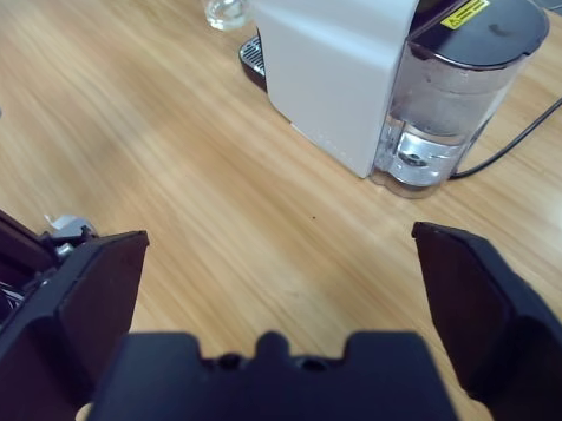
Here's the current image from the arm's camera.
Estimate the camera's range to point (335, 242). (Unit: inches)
I'd say 14.7 inches.
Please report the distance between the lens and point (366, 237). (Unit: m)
That's 0.374 meters.
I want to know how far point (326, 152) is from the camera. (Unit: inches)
It's 17.3 inches away.
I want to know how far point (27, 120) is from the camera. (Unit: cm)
Its depth is about 50.8 centimeters.
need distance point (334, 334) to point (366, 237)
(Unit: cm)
Roughly 11.0 centimeters in a straight line.
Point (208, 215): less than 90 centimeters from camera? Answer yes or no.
yes
